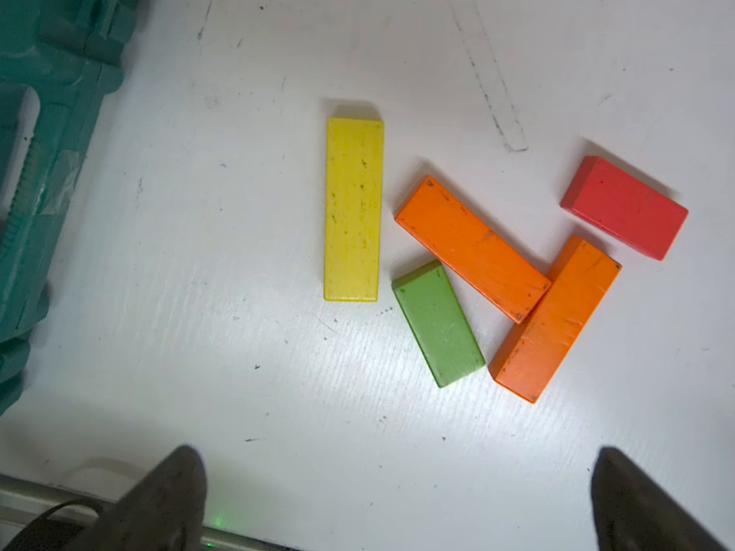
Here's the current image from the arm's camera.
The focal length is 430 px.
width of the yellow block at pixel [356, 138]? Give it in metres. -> 0.03m
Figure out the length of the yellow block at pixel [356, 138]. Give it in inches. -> 3in
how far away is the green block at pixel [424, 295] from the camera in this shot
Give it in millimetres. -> 229mm
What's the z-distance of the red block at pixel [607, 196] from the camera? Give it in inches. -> 9in
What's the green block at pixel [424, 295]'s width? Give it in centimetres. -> 3cm
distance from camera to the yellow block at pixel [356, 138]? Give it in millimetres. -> 214mm
